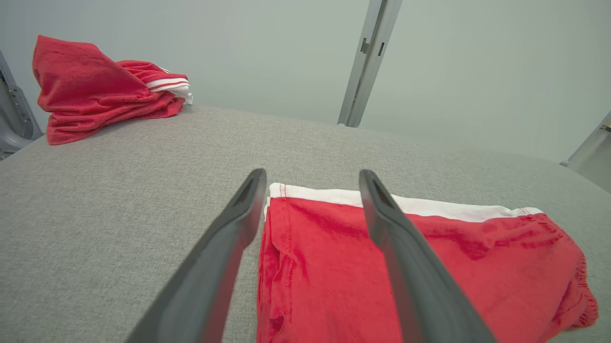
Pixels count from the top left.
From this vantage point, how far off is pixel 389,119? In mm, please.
Approx. 764 millimeters

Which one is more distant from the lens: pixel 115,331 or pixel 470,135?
Pixel 470,135

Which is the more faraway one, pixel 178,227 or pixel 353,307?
Pixel 178,227

